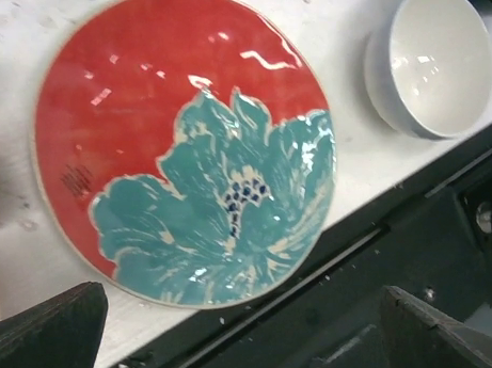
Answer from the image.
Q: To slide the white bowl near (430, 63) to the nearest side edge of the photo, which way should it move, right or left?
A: right
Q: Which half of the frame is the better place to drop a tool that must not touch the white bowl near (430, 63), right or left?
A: left
